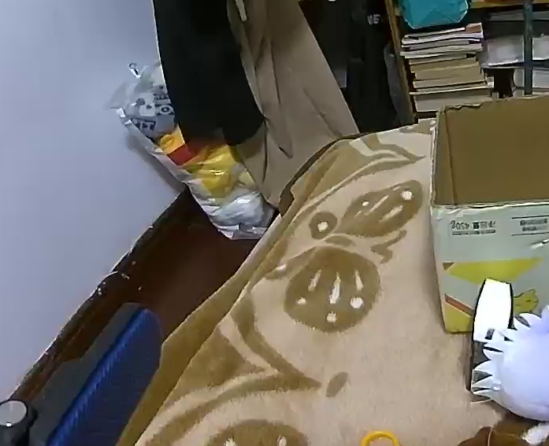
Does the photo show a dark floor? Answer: yes
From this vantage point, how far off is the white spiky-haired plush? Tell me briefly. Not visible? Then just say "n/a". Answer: 22.4 cm, roughly.
